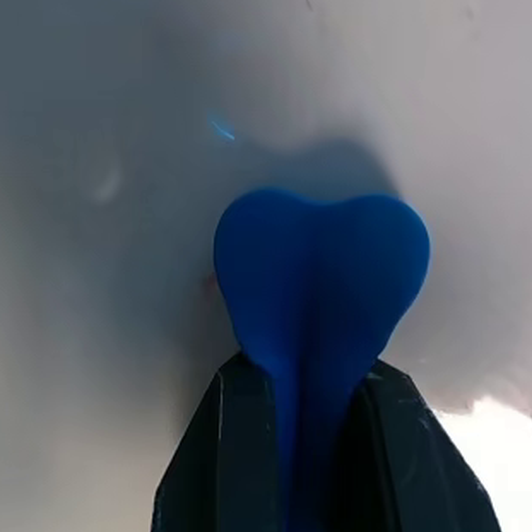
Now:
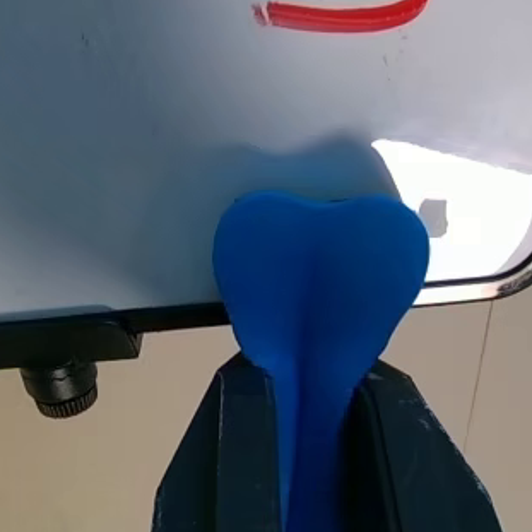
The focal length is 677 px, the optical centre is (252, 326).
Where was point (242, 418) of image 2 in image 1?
on the gripper
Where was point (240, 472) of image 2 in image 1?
on the gripper
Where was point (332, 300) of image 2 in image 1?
moved
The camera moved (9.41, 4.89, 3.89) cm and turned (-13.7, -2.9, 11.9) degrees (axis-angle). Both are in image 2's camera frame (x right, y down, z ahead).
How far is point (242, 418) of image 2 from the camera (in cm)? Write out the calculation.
In image 1: it moves with the camera, so can't triangulate
Depth: about 9.6 cm
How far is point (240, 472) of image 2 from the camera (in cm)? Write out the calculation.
In image 1: it moves with the camera, so can't triangulate
Depth: about 8.6 cm
